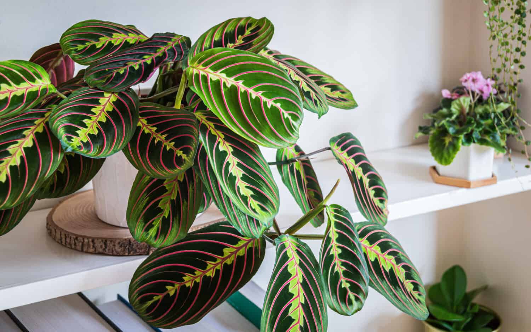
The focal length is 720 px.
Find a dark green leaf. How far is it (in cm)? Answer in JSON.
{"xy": [194, 275], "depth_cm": 65.6}
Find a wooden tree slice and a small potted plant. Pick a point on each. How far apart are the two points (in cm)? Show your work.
Wooden tree slice: pixel (97, 231), depth ≈ 75.5 cm
Small potted plant: pixel (468, 128), depth ≈ 96.2 cm
Offset across the image ≈ 46.2 cm
Depth offset = 96.2 − 75.5 = 20.7 cm
Total distance = √(offset across the image² + depth offset²) = √(46.2² + 20.7²) = 50.6 cm
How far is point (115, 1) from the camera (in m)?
0.876
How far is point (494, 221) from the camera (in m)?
1.195
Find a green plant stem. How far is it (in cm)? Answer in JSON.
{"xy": [299, 157], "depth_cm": 73.7}
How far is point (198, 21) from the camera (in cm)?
93.9
